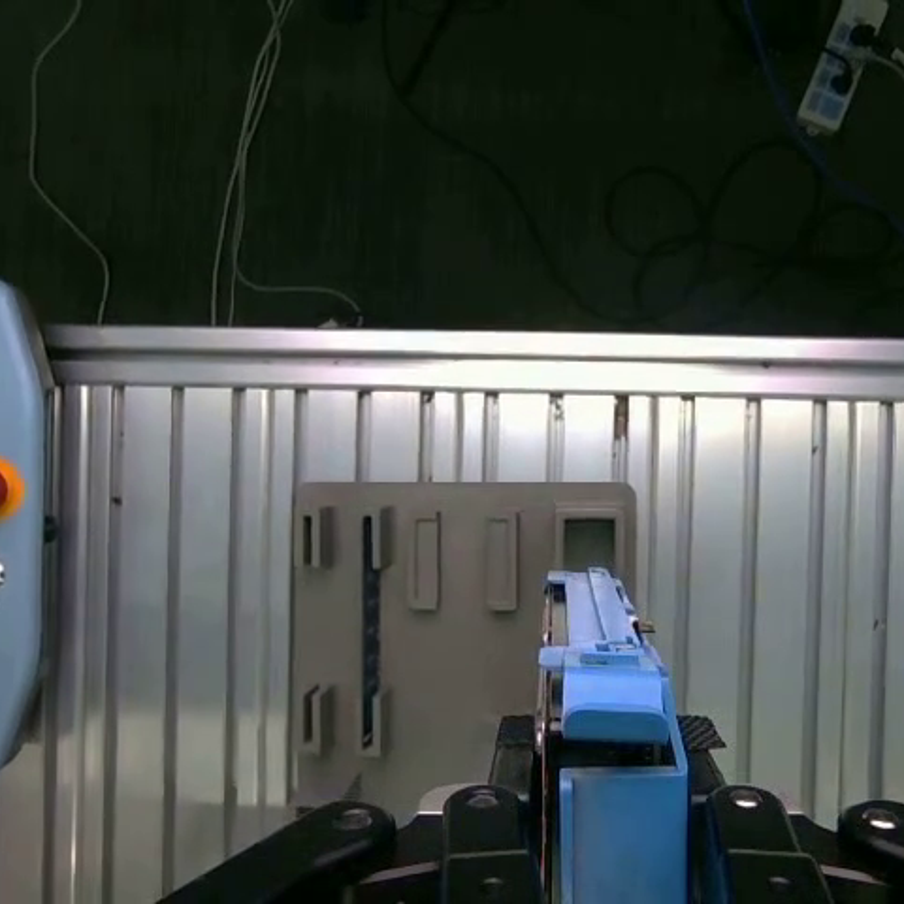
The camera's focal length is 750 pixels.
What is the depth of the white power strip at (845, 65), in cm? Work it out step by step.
Physical size ≈ 7.6 cm
Endpoints: (820, 55), (862, 72)
Size in the image = sqrt((862 - 820)^2 + (72 - 55)^2) = 45 px
Distance = focal length * physical size / size in the image = 750 * 7.6 / 45 = 126.7 cm
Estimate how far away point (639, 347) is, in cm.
45.5
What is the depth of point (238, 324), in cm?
133.3
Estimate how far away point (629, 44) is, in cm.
128.5
